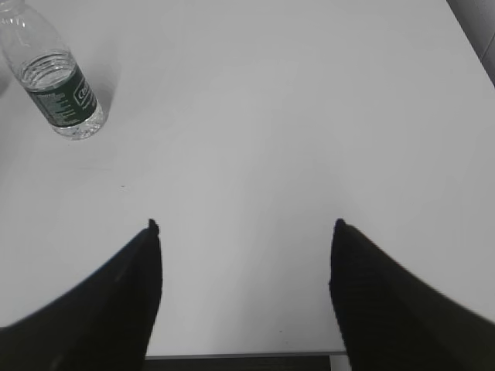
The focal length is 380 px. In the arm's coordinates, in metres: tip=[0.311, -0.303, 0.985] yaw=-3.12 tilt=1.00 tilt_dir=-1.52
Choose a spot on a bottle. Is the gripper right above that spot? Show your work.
Bottle: at (58, 85)
Where the gripper would land: (256, 352)
Offset right in the picture: about -0.195 m
Offset up in the picture: about 0.245 m
Picture right, in the arm's axes = (cos(yaw), sin(yaw)) = (cos(-3.12), sin(-3.12)) = (-1.000, -0.022)
Picture up, in the arm's axes = (-sin(yaw), cos(yaw)) = (0.022, -1.000)
Move = offset right * picture right + offset up * picture up = -0.195 * (-1.000, -0.022) + 0.245 * (0.022, -1.000) = (0.200, -0.241) m
Goal = tip + move = (0.311, -0.303) + (0.200, -0.241) = (0.511, -0.544) m
Length of the move = sqrt(0.200^2 + (-0.241)^2) = 0.313 m
Lined up (within 0.02 m)? 0.313 >= 0.02, so no
